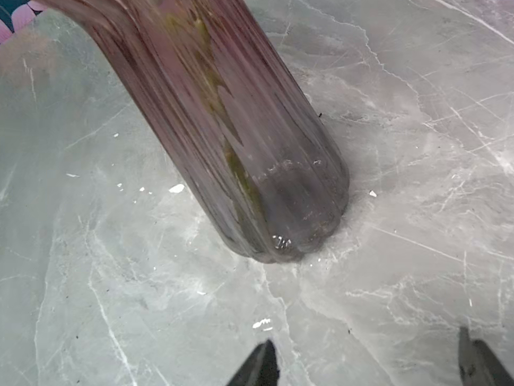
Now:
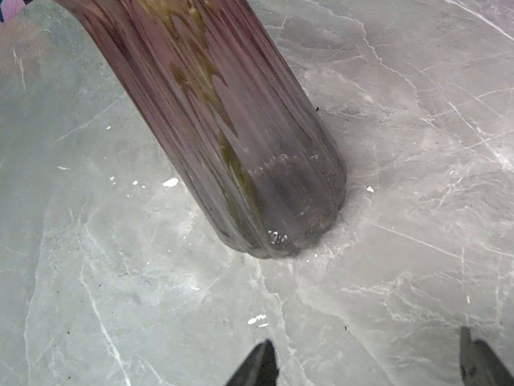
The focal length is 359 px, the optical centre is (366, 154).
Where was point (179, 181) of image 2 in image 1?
[185, 187]
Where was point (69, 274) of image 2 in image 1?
[77, 279]
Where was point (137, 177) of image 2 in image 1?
[144, 183]
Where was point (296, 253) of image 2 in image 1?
[300, 258]
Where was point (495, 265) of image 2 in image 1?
[497, 268]
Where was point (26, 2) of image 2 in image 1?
[36, 13]
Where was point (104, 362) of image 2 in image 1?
[112, 366]
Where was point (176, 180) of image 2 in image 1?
[182, 186]
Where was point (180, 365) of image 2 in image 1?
[186, 369]
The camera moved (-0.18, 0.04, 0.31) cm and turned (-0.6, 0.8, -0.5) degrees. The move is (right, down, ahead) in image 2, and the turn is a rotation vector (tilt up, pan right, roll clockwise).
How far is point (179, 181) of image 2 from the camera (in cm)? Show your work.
Match in image 1: (185, 187)
Lens distortion: small
Without the rotation = (185, 187) rotated by (0.6, -0.8, 0.5) degrees = (179, 182)
Disparity in y = 182 - 181 = 1 px, too small to triangulate
Depth by eye: about 31.1 cm
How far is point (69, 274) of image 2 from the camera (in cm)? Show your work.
Match in image 1: (77, 279)
Lens distortion: small, but non-square pixels can throw off triangulation
Depth by eye: about 27.6 cm
